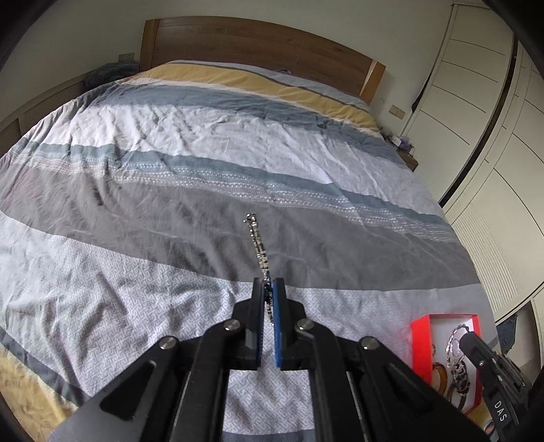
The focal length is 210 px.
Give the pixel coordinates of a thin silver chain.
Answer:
[257, 238]

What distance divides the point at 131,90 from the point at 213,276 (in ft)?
3.39

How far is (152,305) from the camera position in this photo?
0.19 metres

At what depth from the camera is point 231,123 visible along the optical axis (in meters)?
0.55

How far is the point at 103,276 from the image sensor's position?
0.606 ft

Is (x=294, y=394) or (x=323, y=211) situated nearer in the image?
(x=294, y=394)

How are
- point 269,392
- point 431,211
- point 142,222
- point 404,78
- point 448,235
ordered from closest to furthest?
point 269,392, point 142,222, point 448,235, point 431,211, point 404,78

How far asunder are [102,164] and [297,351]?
45.2cm

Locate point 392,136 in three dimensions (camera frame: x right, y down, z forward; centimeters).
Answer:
(108.7, -81.6, 148.7)

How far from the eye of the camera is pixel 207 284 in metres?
0.22

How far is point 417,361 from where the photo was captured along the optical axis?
0.19m

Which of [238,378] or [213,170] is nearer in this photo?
[238,378]

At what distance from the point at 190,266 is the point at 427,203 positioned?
2.458ft

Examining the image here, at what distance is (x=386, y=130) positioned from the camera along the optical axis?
1.55 metres

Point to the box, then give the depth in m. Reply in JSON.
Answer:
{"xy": [420, 343], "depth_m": 0.206}

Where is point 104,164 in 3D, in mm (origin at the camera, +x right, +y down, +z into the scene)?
(-329, -129, 306)

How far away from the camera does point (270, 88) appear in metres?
0.94

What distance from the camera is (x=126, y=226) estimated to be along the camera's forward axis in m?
0.24

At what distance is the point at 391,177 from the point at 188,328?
28.60 inches
